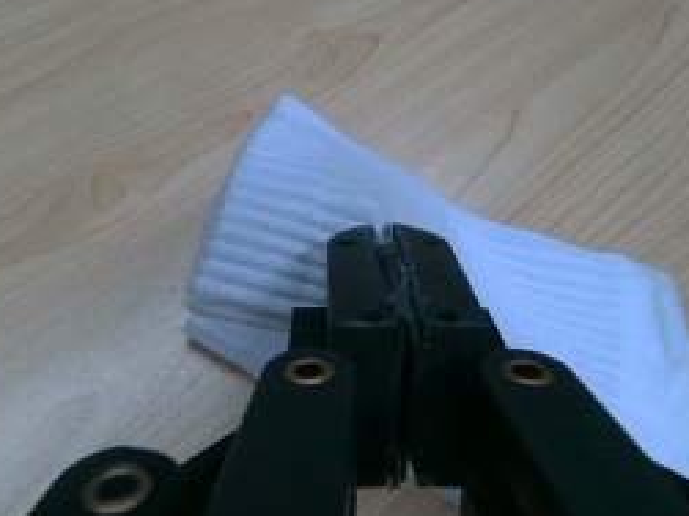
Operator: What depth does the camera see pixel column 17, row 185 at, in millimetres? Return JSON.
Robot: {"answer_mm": 190}
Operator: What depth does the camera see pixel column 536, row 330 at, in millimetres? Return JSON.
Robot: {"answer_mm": 156}
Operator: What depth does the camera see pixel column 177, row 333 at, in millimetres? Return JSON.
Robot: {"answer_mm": 175}
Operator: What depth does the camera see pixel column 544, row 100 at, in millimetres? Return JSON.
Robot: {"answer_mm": 239}
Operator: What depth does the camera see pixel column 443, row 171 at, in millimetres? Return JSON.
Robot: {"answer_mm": 215}
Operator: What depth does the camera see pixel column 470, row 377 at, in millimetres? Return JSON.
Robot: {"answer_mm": 77}
